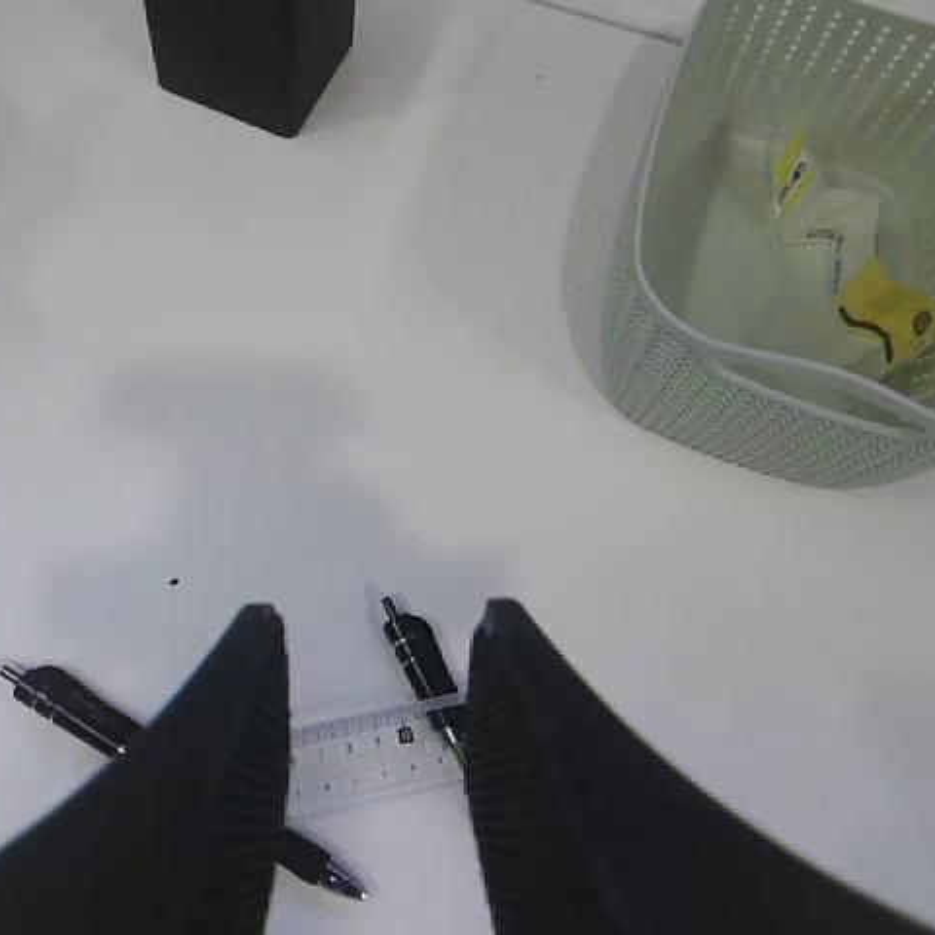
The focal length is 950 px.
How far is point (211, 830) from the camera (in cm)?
7.1
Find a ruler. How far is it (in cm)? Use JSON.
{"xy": [369, 758], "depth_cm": 33.1}
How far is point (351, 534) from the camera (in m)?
0.374
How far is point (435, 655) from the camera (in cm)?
34.8
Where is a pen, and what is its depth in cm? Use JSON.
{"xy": [53, 692], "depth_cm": 33.3}
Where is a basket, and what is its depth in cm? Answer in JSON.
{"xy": [897, 98], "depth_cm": 44.3}
